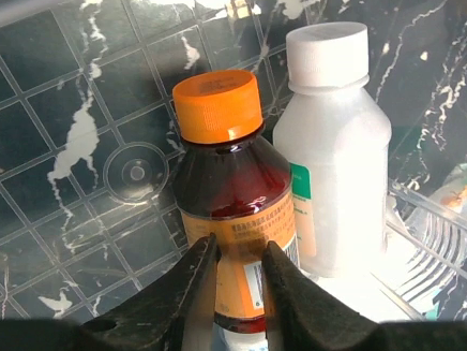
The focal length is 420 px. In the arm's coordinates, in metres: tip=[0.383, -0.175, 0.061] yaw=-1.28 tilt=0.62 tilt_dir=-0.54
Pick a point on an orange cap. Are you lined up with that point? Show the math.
Orange cap: pixel (215, 103)
Where the gripper would land if it went straight down: (237, 248)
Offset right in the image ≈ -0.005 m
Offset up in the image ≈ 0.052 m
Image right, in the arm's axes = (cos(yaw), sin(yaw)) = (cos(-1.28), sin(-1.28)) = (0.287, -0.958)
Image up, in the arm's axes = (-sin(yaw), cos(yaw)) = (0.958, 0.287)
Move = offset right · image right + offset up · image up = -0.005 · (0.287, -0.958) + 0.052 · (0.958, 0.287) = (0.048, 0.020) m
Goal = tip + move = (0.383, -0.175) + (0.048, 0.020) = (0.431, -0.155) m
Distance to move = √(0.048² + 0.020²) = 0.052 m
Lined up (within 0.02 m)? 0.052 ≥ 0.02, so no
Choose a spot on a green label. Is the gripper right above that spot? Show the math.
Green label: pixel (299, 173)
Where the gripper would land if it went straight down: (237, 248)
Offset right in the image ≈ 0.028 m
Offset up in the image ≈ 0.022 m
Image right, in the arm's axes = (cos(yaw), sin(yaw)) = (cos(-1.28), sin(-1.28)) = (0.287, -0.958)
Image up, in the arm's axes = (-sin(yaw), cos(yaw)) = (0.958, 0.287)
Move = offset right · image right + offset up · image up = 0.028 · (0.287, -0.958) + 0.022 · (0.958, 0.287) = (0.029, -0.021) m
Goal = tip + move = (0.383, -0.175) + (0.029, -0.021) = (0.412, -0.196) m
Distance to move = √(0.029² + (-0.021)²) = 0.036 m
Lined up (within 0.02 m)? 0.036 ≥ 0.02, so no
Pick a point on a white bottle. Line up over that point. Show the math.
White bottle: pixel (332, 132)
Where the gripper would land if it went straight down: (237, 248)
Offset right in the image ≈ 0.038 m
Offset up in the image ≈ 0.037 m
Image right, in the arm's axes = (cos(yaw), sin(yaw)) = (cos(-1.28), sin(-1.28)) = (0.287, -0.958)
Image up, in the arm's axes = (-sin(yaw), cos(yaw)) = (0.958, 0.287)
Move = offset right · image right + offset up · image up = 0.038 · (0.287, -0.958) + 0.037 · (0.958, 0.287) = (0.046, -0.026) m
Goal = tip + move = (0.383, -0.175) + (0.046, -0.026) = (0.429, -0.201) m
Distance to move = √(0.046² + (-0.026)²) = 0.053 m
Lined up already (within 0.02 m)? 0.053 ≥ 0.02, so no
